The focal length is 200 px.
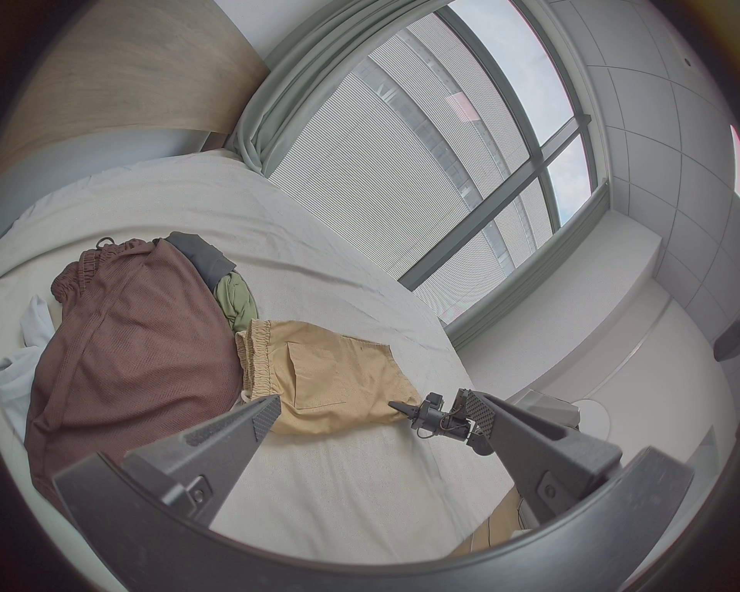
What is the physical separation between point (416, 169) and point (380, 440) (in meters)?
1.446

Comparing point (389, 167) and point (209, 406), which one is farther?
point (389, 167)

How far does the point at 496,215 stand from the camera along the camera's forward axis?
4.484ft

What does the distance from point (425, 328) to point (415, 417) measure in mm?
812

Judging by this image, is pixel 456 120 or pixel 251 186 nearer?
pixel 251 186

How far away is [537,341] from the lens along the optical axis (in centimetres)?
165.4

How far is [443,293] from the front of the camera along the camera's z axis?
1.824 metres

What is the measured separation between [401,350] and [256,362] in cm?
58.5

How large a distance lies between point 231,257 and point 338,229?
1017mm

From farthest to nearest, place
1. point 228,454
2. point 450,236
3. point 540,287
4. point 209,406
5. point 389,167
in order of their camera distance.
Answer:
1. point 540,287
2. point 450,236
3. point 389,167
4. point 209,406
5. point 228,454

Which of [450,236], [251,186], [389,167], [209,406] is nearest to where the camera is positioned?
[209,406]

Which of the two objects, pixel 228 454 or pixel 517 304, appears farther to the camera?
pixel 517 304

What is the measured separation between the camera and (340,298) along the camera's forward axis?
0.679m

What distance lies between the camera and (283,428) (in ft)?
0.790

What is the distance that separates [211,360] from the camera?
0.718ft

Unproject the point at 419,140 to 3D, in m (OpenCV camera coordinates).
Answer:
(0.319, -1.001, 1.060)

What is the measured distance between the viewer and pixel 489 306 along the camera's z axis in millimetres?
1838

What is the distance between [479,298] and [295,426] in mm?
2156

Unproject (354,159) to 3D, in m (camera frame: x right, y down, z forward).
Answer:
(-0.090, -0.836, 1.070)

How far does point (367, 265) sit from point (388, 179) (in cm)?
59.4

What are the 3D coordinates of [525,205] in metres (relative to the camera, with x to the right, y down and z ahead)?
(1.386, -0.812, 1.401)

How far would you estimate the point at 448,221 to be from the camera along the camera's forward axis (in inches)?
58.66

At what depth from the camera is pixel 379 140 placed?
1.026 m
